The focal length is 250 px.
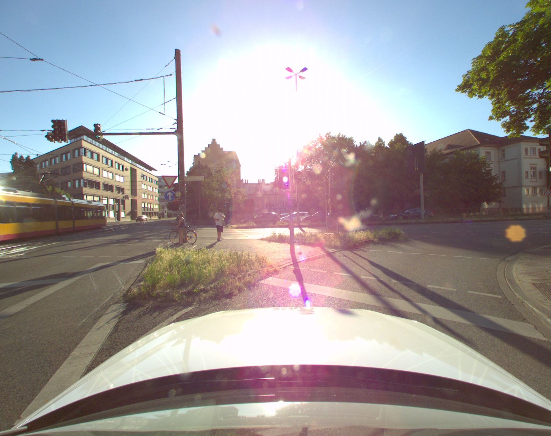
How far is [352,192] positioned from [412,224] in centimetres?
2475

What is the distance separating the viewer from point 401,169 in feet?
126

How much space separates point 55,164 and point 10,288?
80.7 m

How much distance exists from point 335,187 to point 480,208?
88.1 ft

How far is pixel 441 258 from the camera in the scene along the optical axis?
796cm

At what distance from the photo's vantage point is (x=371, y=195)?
37.3 meters

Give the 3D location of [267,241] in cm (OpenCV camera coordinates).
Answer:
(-38, 121, 1334)

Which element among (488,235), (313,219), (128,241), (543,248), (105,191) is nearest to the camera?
(543,248)

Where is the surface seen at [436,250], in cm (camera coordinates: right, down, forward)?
(620, 124, 945)

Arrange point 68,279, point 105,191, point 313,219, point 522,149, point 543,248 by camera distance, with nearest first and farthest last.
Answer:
point 68,279
point 543,248
point 313,219
point 522,149
point 105,191

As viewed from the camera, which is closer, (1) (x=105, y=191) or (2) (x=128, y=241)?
(2) (x=128, y=241)

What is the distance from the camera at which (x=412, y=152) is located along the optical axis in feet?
76.3

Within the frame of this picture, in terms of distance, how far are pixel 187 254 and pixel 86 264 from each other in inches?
129

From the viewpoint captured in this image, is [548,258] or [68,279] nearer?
[68,279]

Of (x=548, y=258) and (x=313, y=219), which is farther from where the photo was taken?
(x=313, y=219)

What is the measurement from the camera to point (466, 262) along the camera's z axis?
720 centimetres

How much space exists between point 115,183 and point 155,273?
82.8 metres

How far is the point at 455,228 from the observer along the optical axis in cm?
1721

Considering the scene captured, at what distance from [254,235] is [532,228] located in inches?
735

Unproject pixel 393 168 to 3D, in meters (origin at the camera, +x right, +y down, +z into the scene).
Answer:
(19.24, -7.89, 39.81)

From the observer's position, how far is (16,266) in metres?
8.44

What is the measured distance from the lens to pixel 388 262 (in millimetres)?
7514

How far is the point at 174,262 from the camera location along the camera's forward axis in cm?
639
